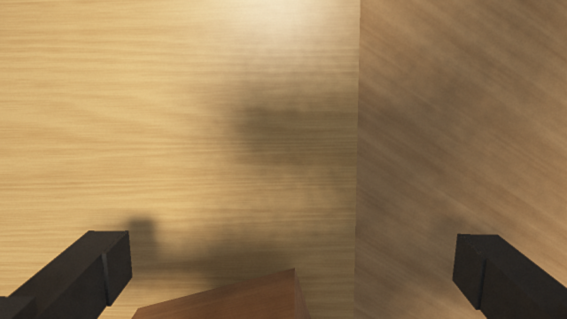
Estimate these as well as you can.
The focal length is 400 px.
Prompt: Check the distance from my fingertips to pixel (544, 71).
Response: approx. 11.3 cm

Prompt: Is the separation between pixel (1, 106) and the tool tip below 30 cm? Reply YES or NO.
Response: YES

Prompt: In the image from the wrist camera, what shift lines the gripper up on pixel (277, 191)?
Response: left 0.5 cm, up 1.4 cm

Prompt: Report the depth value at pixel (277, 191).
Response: approx. 15.8 cm

